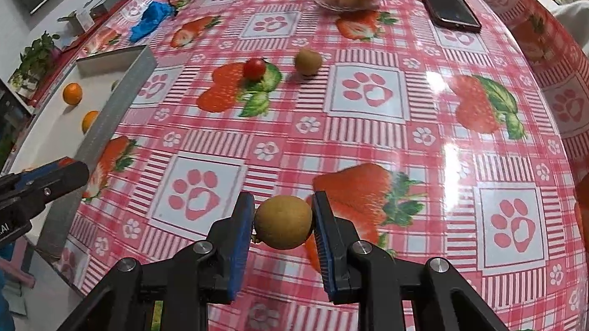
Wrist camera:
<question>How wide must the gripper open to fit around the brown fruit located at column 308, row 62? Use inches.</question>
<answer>1.0 in</answer>
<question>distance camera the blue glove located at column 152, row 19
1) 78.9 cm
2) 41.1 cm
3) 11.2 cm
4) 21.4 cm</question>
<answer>2</answer>
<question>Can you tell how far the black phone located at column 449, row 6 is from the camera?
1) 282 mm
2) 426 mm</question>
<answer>1</answer>
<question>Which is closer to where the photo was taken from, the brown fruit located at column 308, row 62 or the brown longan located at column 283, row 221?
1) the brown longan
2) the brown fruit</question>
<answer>1</answer>
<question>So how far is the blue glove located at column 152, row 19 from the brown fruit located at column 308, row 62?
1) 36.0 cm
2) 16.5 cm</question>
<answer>1</answer>
